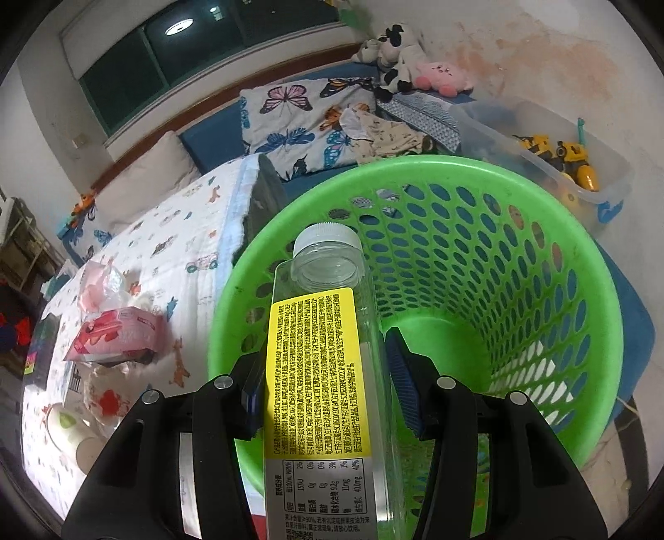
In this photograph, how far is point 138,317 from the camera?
0.649ft

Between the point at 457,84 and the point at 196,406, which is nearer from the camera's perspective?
the point at 196,406

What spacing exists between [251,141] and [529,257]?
107.9 cm

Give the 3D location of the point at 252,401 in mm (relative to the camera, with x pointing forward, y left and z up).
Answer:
(72, 26, -43)

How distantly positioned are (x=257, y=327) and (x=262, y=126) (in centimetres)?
98.6

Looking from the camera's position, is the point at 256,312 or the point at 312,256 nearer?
the point at 312,256

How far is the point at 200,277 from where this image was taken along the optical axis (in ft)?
0.83

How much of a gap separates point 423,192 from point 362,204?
0.06 meters

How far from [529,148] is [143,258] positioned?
0.72m

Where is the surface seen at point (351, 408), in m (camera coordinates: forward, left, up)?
(0.068, -0.005, -0.042)

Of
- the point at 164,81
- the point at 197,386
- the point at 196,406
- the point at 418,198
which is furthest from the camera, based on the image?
the point at 164,81

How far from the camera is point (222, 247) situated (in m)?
0.28

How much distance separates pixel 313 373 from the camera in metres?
0.08

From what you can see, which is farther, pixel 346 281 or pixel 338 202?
pixel 338 202

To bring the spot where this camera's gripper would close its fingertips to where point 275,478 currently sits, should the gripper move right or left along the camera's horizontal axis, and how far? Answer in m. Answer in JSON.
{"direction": "left", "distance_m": 0.019}

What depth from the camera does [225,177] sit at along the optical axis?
408mm

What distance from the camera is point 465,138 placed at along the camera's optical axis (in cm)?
52.2

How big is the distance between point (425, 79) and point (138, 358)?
43.11 inches

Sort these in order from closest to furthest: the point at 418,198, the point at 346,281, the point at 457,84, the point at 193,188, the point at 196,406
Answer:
the point at 196,406
the point at 346,281
the point at 418,198
the point at 193,188
the point at 457,84

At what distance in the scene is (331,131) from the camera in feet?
2.94

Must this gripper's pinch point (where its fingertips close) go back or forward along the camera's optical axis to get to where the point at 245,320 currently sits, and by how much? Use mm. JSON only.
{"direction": "forward", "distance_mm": 56}

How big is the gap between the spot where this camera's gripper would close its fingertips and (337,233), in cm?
5.5

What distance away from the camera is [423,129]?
30.22 inches

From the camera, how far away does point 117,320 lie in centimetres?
18.2

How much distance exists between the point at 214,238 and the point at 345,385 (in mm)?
278

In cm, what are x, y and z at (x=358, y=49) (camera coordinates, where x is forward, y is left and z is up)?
(105.4, -13.9, 123.8)

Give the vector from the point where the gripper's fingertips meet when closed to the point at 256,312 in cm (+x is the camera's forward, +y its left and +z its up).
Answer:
(6.7, 6.3, 0.1)
